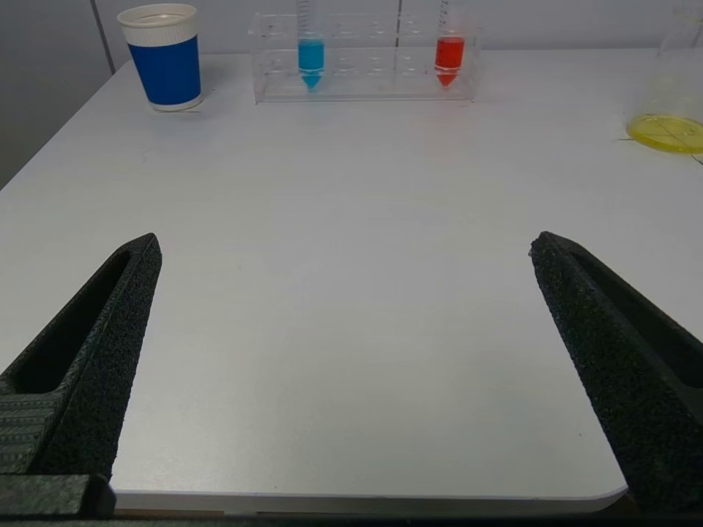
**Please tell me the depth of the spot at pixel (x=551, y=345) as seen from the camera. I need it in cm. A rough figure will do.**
About 27 cm.

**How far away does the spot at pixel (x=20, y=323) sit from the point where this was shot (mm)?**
About 272 mm.

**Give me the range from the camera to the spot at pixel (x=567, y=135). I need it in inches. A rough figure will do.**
About 18 in.

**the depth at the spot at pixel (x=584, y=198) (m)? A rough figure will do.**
About 0.39 m.

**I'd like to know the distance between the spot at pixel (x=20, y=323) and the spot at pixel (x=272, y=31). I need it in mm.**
About 517 mm.

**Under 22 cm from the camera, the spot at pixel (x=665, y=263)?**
Nope.

